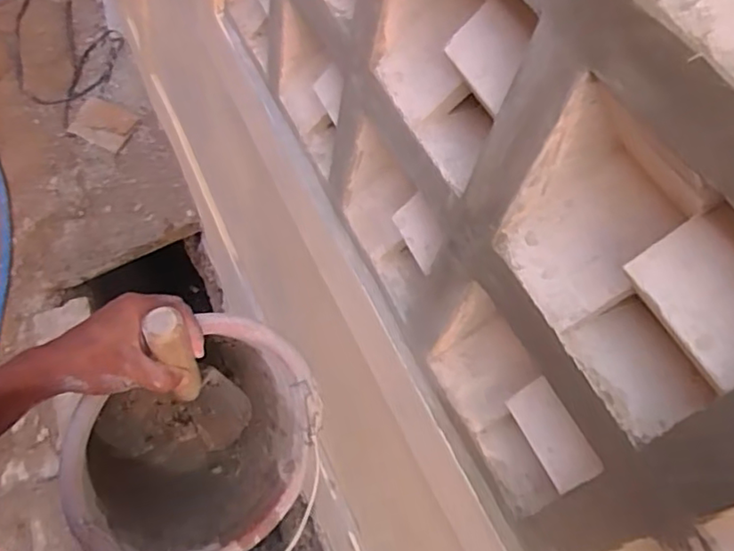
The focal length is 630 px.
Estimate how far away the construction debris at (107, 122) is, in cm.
179.7
